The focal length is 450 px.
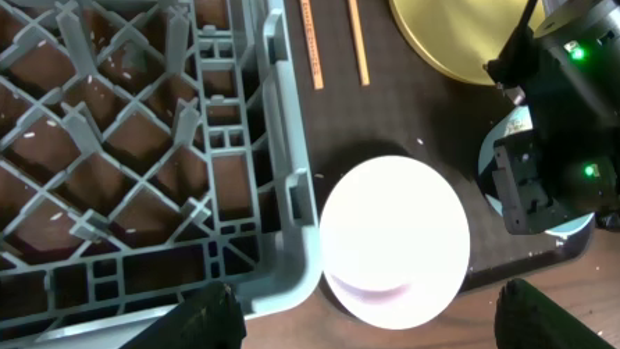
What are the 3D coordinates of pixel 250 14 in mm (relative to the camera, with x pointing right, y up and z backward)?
(-39, 107, -302)

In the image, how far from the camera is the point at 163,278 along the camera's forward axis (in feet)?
1.012

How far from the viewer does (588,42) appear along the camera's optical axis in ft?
0.613

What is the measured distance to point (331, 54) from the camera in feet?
1.235

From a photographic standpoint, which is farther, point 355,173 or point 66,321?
point 355,173

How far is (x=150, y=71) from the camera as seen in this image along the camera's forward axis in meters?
0.328

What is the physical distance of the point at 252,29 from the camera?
0.303m

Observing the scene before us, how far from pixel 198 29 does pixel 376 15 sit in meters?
0.158

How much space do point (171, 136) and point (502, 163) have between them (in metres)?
0.224

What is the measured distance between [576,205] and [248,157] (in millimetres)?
220

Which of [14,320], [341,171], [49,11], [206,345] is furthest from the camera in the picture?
[341,171]

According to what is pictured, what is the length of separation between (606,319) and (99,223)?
1.509 ft

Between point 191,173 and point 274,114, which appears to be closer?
point 274,114

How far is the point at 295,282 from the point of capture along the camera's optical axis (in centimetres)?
24.4

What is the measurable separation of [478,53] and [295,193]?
26.5cm

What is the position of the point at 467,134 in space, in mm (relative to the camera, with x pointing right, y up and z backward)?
(147, 37, -407)

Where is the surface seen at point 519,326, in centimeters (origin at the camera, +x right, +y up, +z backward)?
(3.9, -2.8, -8.1)

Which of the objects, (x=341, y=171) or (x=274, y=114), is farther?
(x=341, y=171)

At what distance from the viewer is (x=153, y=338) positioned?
0.072 meters

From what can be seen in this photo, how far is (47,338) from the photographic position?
23.2cm

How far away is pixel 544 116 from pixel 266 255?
0.202m

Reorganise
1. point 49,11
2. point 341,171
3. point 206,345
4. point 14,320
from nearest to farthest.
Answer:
point 206,345, point 14,320, point 49,11, point 341,171

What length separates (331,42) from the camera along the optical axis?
0.378 metres
